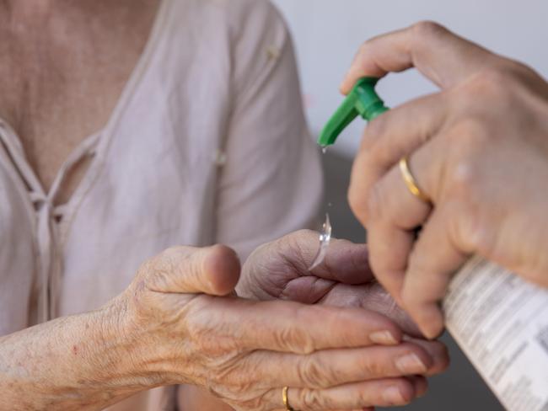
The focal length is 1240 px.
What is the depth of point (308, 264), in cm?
68.4
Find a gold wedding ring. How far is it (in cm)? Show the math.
Position in the image: (411, 181)
Opposite edges: (400, 160), (425, 202)
Apparent size = sqrt((425 - 400)^2 + (202 - 160)^2) = 49 px
Real size: about 2.0 cm
Depth = focal length * real size / apparent size = 1240 * 2.0 / 49 = 50.6 cm
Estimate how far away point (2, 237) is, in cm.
80.0
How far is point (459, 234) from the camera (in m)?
0.496
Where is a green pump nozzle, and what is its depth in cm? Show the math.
Position in the image: (353, 109)
Opposite edges: (318, 143), (378, 81)
Apparent size = sqrt((378 - 318)^2 + (143 - 81)^2) = 86 px
Real size: about 4.0 cm
Depth = focal length * real size / apparent size = 1240 * 4.0 / 86 = 57.7 cm
